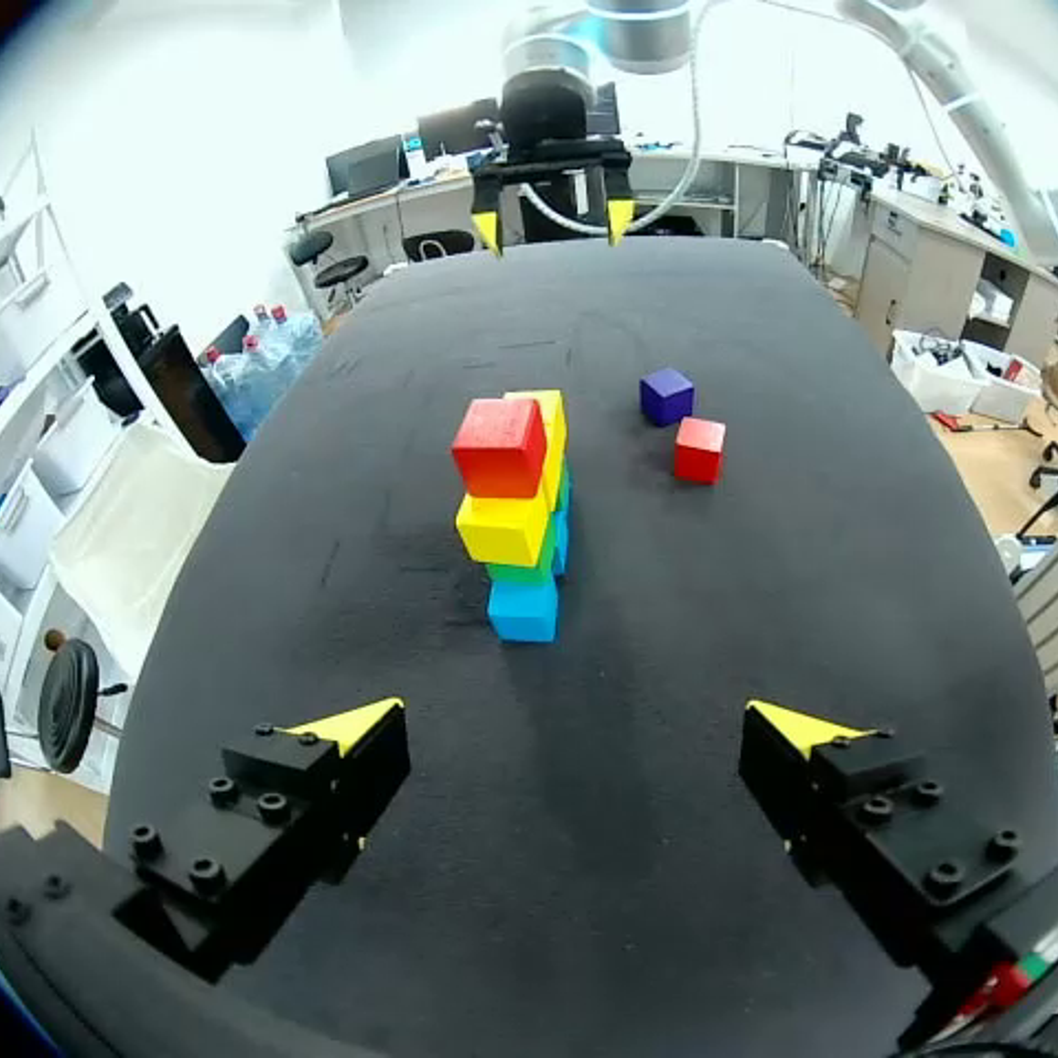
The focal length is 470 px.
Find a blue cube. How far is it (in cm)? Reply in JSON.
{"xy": [519, 607], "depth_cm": 23.1}
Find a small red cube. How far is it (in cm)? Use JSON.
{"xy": [699, 435], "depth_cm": 29.3}
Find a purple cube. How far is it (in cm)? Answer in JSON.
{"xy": [666, 395], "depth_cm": 32.3}
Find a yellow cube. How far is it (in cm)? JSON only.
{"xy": [503, 530], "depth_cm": 18.8}
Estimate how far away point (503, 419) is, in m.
0.183
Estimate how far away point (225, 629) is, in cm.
27.1
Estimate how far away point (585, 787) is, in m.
0.200
